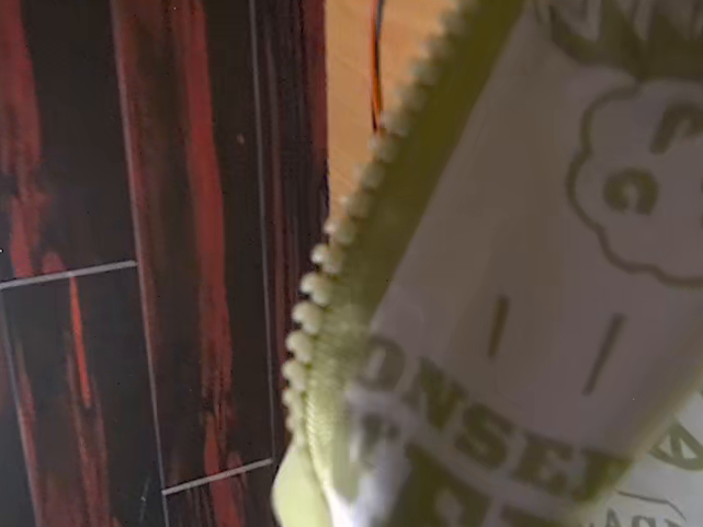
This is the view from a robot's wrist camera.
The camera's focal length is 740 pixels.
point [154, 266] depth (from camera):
66.2 cm
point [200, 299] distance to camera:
68.9 cm
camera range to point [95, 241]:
63.3 cm
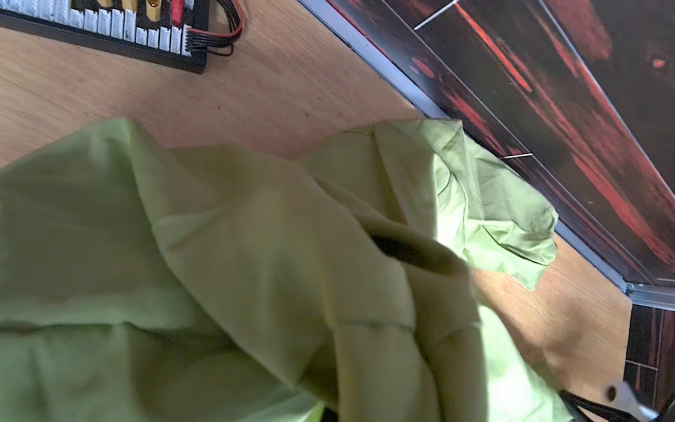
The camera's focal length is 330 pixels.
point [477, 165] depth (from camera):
39.2 cm
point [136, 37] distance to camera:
22.9 cm
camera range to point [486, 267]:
41.3 cm
